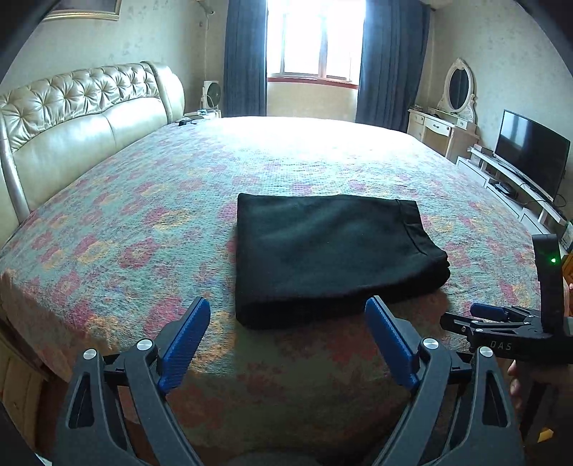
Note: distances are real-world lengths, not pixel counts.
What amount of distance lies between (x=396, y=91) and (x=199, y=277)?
3411 mm

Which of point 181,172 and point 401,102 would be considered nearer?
point 181,172

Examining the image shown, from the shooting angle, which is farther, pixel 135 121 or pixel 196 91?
pixel 196 91

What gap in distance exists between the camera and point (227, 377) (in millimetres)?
191

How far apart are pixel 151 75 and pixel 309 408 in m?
1.91

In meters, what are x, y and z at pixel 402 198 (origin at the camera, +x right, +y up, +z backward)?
(0.317, 0.115, -0.537)

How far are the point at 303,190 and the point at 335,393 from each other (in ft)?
1.45

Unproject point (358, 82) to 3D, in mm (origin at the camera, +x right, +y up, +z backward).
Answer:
(1014, 2231, -2405)

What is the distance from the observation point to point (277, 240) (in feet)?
0.98

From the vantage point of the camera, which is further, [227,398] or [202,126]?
[202,126]

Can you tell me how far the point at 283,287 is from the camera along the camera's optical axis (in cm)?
23.3

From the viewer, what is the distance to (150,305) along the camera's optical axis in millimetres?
250

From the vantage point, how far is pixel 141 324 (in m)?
0.23

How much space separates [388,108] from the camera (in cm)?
249.0

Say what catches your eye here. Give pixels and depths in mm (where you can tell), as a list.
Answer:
- black pants [329,251]: 285 mm
- bed [143,186]: 538 mm
- padded headboard [78,114]

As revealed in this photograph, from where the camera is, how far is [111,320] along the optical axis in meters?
0.22

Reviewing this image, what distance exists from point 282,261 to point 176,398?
0.681 feet

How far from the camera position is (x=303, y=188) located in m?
0.53
